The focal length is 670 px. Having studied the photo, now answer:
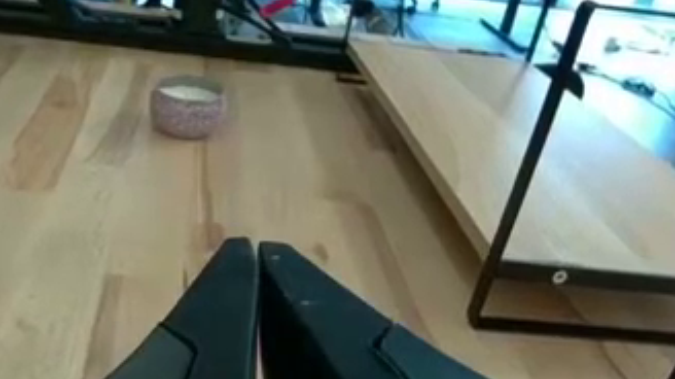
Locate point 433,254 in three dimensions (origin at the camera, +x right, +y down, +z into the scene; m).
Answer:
(0.058, 0.041, 0.443)

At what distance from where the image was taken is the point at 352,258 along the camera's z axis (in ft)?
1.367

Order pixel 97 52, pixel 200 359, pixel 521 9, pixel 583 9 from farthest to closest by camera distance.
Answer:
pixel 521 9 → pixel 97 52 → pixel 583 9 → pixel 200 359

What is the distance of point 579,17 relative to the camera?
0.311 meters

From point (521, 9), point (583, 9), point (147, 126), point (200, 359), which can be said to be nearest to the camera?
point (200, 359)

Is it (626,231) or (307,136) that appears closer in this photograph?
(626,231)

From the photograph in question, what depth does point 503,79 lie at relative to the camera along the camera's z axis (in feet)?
2.221

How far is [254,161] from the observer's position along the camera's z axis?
50.6cm

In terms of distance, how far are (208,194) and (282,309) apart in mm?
370

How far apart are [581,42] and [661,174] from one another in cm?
25.6

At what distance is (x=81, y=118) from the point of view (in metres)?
0.509

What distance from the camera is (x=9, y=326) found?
0.295m

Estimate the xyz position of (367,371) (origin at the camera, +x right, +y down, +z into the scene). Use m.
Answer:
(0.003, 0.018, 0.067)

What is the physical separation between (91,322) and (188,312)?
0.262 m

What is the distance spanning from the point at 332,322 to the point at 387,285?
32.7 cm

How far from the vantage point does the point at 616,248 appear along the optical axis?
404 millimetres

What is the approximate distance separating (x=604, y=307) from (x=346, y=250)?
0.152 meters

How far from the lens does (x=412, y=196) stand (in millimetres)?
508

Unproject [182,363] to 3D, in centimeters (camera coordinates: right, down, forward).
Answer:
(-1.5, 1.7, 6.5)

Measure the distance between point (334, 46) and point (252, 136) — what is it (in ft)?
0.856

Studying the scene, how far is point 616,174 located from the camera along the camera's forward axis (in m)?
0.512

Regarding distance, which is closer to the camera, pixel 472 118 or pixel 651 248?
pixel 651 248
